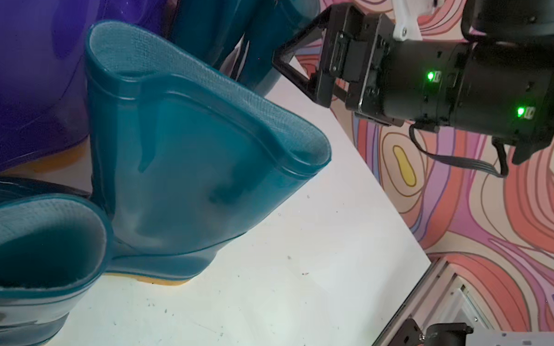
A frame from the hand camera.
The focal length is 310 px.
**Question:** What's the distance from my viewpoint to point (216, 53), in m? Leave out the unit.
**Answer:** 0.421

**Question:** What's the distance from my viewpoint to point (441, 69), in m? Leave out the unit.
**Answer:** 0.225

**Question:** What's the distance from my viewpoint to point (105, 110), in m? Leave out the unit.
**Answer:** 0.182

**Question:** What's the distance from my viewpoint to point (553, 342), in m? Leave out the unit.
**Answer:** 0.309

